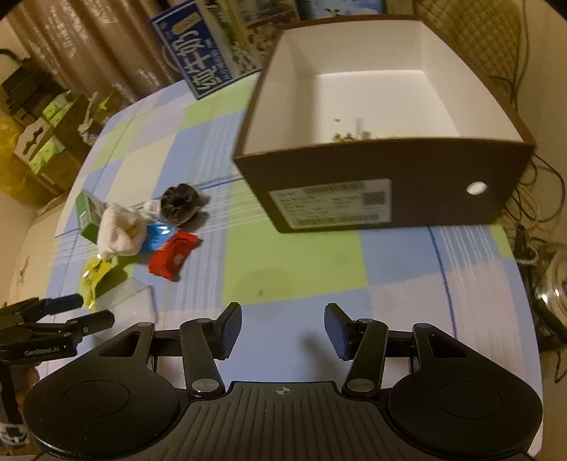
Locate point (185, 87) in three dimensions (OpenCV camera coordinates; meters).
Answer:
(-0.257, -0.419, 0.573)

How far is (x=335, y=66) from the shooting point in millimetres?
400

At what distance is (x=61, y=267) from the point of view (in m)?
0.399

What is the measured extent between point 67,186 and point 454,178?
5.345 feet

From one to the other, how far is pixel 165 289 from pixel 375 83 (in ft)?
1.499

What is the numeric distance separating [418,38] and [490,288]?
1.368 feet

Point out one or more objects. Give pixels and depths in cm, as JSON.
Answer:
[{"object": "open box", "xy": [386, 184], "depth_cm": 19.9}]

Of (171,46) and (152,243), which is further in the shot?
(171,46)

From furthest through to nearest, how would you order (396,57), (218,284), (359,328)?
(396,57) → (218,284) → (359,328)

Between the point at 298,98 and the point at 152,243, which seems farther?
the point at 298,98

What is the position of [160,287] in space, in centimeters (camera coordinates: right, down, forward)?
(-15.4, 5.1, 30.6)

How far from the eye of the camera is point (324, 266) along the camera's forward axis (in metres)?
0.261

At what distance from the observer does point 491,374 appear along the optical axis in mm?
50

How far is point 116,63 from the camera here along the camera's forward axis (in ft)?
3.783

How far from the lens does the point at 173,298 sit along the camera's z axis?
29.2cm

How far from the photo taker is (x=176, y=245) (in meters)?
0.304

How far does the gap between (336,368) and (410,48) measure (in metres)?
0.505

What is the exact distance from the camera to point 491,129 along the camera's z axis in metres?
0.190
